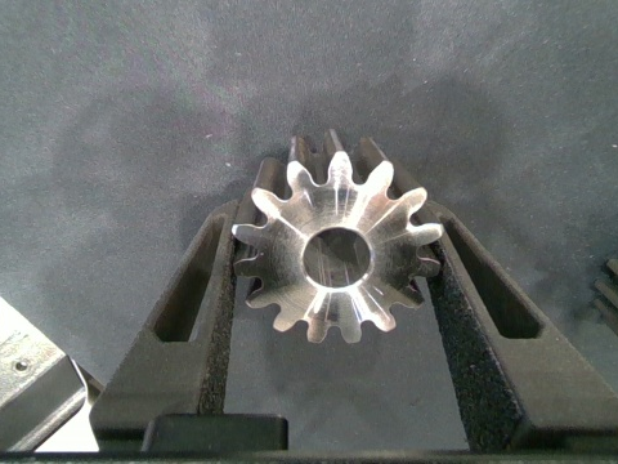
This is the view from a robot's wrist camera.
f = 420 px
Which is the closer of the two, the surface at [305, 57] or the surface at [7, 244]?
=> the surface at [305, 57]
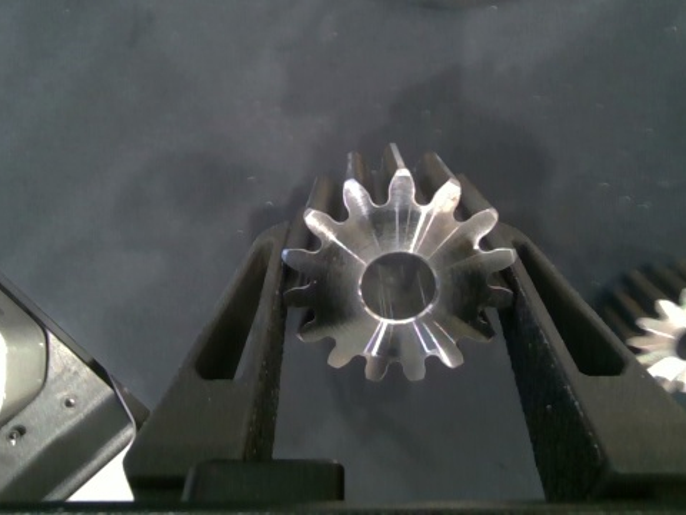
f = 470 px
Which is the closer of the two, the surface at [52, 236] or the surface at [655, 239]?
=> the surface at [655, 239]
